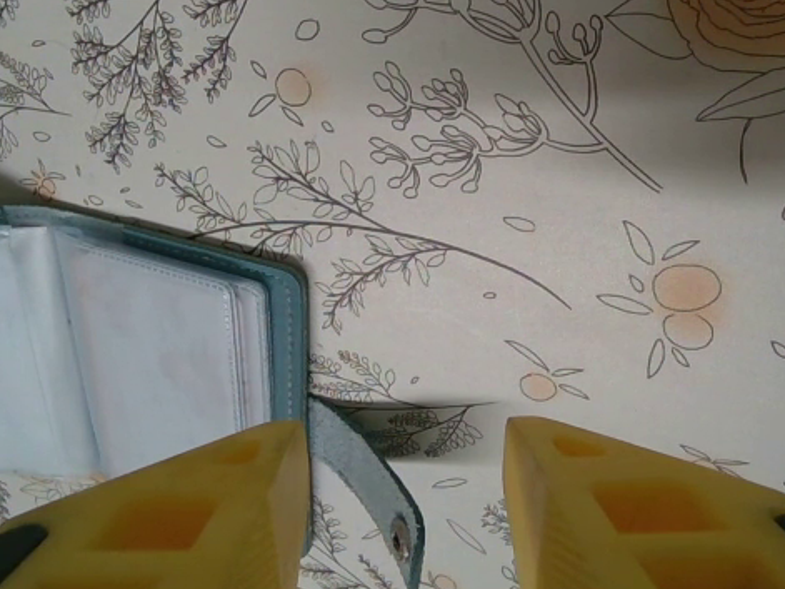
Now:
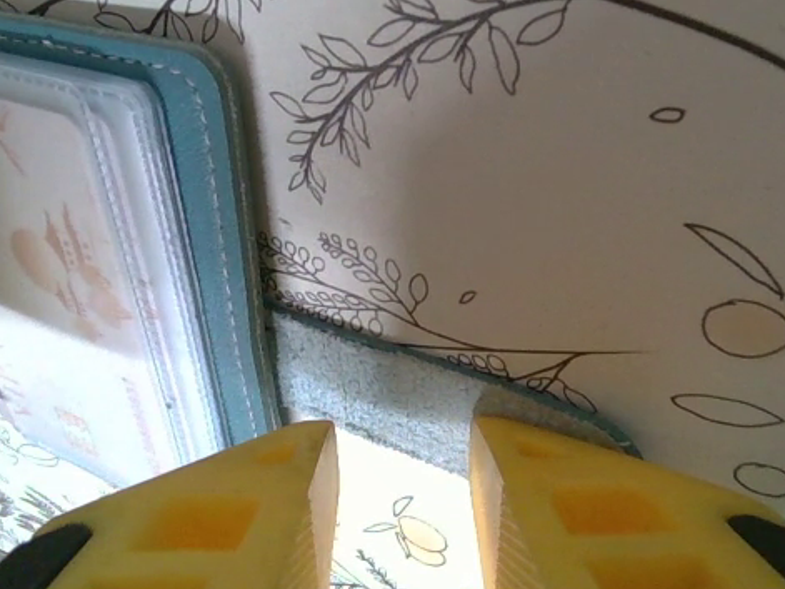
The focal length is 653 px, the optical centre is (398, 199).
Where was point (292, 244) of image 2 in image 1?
[323, 356]
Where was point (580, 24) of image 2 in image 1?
[451, 259]
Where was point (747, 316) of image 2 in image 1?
[537, 381]
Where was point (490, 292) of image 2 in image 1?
[425, 377]
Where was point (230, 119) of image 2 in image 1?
[295, 295]
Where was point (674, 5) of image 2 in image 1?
[484, 254]
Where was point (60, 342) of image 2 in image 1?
[176, 424]
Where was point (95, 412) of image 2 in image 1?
hidden
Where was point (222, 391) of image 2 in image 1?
hidden
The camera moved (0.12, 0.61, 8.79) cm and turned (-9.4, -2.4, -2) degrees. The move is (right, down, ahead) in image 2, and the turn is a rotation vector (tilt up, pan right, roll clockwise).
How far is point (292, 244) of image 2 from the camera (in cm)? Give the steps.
In image 1: (323, 356)
Lens distortion: small
Corrected for the turn = (323, 356) rotated by (9.4, 2.4, 2) degrees = (349, 243)
Disparity in x = 349 - 292 = 57 px
Pixels from centre = 349 - 398 = -49 px
Depth = (focal length * move right - pixels from centre * move ahead) / disparity = (653 * 0.12 - (-49) * 8.79) / 57 = (78.36 - (-430.71)) / 57 = 509.07 / 57 = 8.9 cm
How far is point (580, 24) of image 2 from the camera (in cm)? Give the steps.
In image 1: (451, 259)
Lens distortion: small
Corrected for the turn = (451, 259) rotated by (9.4, 2.4, 2) degrees = (478, 154)
Disparity in y = 154 - 24 = 130 px
Pixels from centre = 154 - 199 = -45 px
Depth = (focal length * move down - pixels from centre * move ahead) / disparity = (653 * 0.61 - (-45) * 8.79) / 130 = (398.33 - (-395.55)) / 130 = 793.88 / 130 = 6.1 cm
